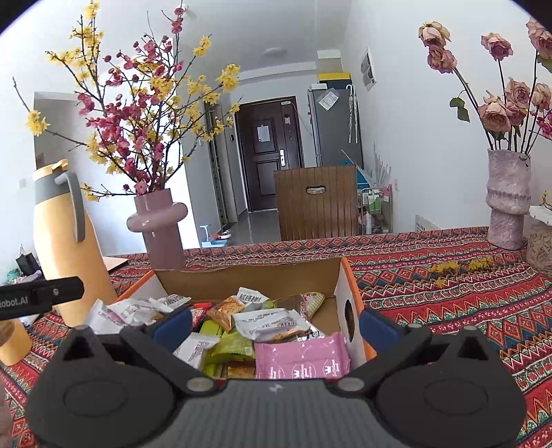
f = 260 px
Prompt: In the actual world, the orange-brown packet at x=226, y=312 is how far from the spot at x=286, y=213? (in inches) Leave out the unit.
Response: 37.3

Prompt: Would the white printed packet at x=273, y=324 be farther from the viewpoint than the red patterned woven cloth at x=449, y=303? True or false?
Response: False

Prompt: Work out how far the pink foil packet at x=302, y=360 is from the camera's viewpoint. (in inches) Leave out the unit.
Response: 8.8

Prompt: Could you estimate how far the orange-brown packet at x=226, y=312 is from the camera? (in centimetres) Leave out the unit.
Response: 31.7

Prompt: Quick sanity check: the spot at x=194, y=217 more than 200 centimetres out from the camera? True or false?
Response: True

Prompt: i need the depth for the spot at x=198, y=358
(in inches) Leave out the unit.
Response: 9.3

